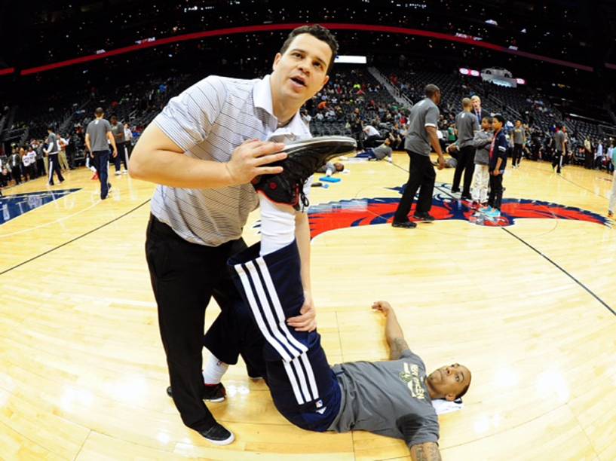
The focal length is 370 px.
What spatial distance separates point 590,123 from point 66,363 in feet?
87.0

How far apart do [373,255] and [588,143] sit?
11.2m

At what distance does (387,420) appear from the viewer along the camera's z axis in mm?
1596

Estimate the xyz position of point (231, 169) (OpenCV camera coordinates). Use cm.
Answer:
(-21, -17, 99)

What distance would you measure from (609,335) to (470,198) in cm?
402

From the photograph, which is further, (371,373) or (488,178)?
(488,178)

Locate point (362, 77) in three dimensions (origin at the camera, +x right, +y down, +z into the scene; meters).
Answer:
(3.80, -10.75, 25.69)

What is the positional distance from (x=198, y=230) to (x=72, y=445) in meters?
1.16

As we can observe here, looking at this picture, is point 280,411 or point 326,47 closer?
point 326,47

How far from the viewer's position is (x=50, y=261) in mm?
3861

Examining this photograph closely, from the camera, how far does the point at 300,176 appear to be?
113 centimetres

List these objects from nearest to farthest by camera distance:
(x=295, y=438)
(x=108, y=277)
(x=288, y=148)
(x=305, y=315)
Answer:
(x=288, y=148) < (x=305, y=315) < (x=295, y=438) < (x=108, y=277)

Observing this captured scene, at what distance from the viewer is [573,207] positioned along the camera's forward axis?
5.98 metres

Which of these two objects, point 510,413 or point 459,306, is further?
point 459,306

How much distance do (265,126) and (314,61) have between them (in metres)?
0.25

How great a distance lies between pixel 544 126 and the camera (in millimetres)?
19969

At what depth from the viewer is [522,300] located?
287 cm

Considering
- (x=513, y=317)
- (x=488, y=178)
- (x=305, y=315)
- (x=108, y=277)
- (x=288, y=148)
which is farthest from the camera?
(x=488, y=178)

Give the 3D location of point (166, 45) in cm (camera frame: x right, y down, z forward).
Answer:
(-1002, -1309, 2592)

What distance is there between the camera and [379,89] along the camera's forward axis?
2362 cm

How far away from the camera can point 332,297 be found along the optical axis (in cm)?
290

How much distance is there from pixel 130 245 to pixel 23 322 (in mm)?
1646

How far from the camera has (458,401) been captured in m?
1.75
